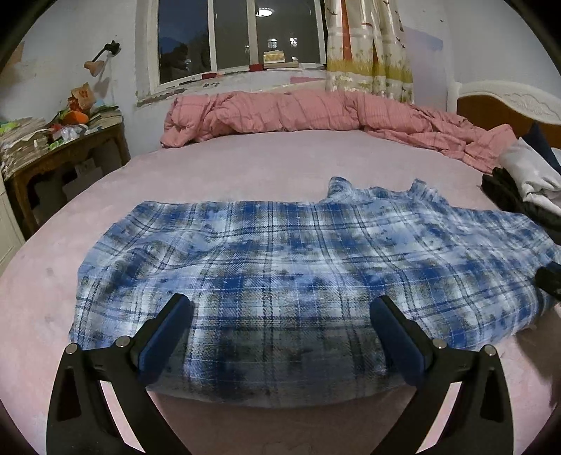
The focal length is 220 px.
The pink bed near 245,164 is how far from the camera? (in centimetres) Leave out the unit.
48.5

Which has the larger distance to the camera, the blue plaid shirt near 298,273 or the spot at pixel 184,403?
blue plaid shirt near 298,273

Quick one: depth of the spot at pixel 209,66? (in centimetres) Leave out the unit.
107.1

How much larger is the depth of the spot at pixel 202,201 than that of the spot at pixel 404,327? (in centimetres) Leave out the unit.
25.7

i need the depth for the spot at pixel 356,349
(in centimetres) Leave out the unit.
8.7

In this picture, how far from the camera is the spot at pixel 271,375? (in centimetres) Leave out the unit.
8.3

